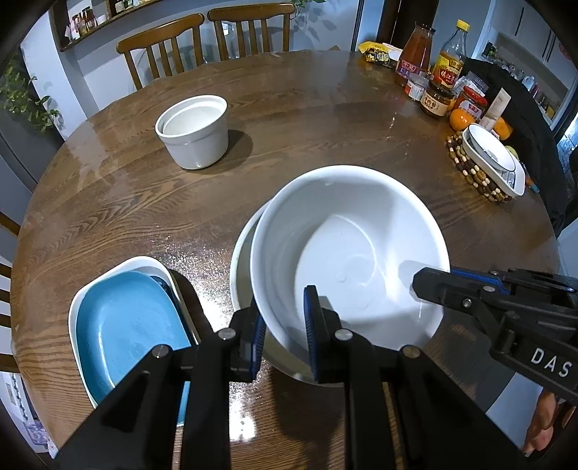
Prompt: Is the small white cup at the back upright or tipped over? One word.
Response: Upright

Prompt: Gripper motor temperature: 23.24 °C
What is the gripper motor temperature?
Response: 23.24 °C

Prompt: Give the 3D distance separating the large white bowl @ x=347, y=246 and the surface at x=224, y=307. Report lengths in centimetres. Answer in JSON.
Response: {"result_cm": 11.2}

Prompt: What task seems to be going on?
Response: Handling a white bowl

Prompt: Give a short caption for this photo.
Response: Gripper at a white bowl on a wooden table

